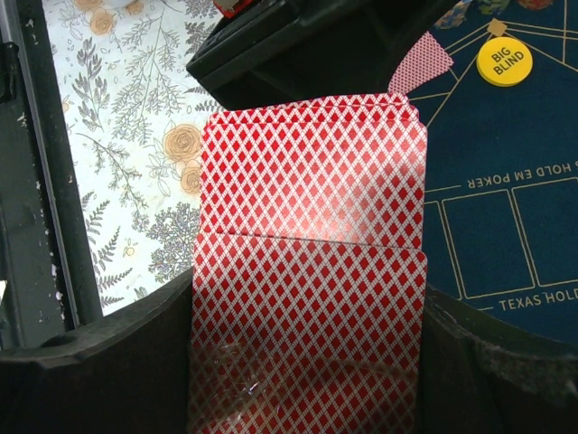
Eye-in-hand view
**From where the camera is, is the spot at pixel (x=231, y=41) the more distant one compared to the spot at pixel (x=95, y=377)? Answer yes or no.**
yes

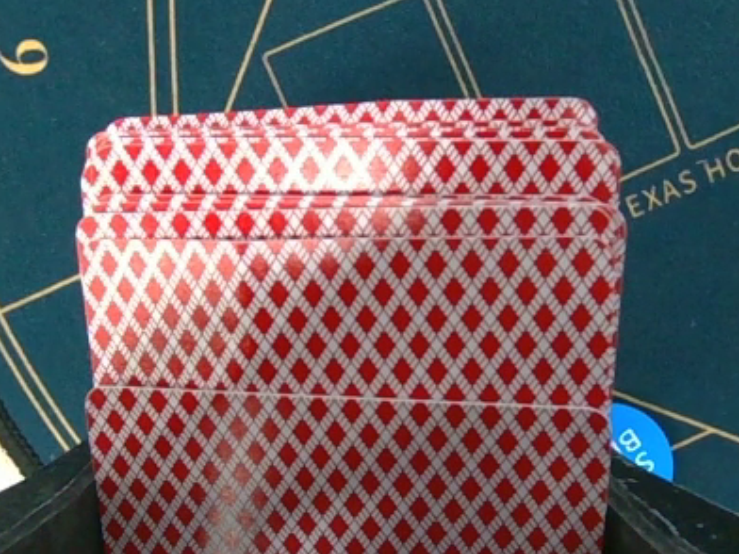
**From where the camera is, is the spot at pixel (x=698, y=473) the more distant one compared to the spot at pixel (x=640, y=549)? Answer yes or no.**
yes

